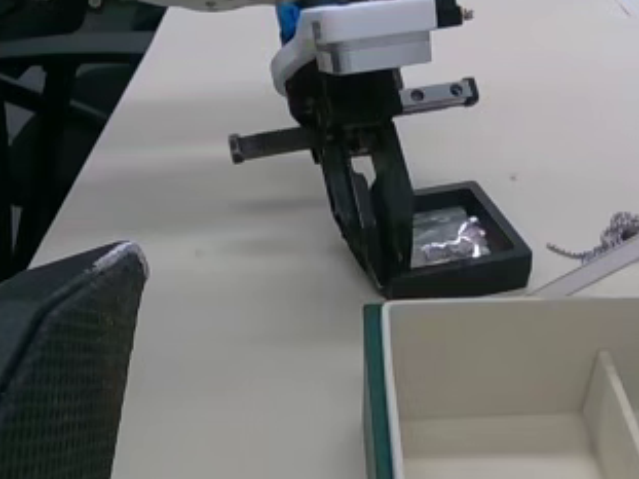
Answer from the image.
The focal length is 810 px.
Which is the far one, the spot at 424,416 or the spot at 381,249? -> The spot at 381,249
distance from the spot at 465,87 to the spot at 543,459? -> About 20.0 cm
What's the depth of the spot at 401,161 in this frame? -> About 36.1 cm
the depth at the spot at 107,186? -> About 45.2 cm
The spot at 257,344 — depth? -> About 34.7 cm
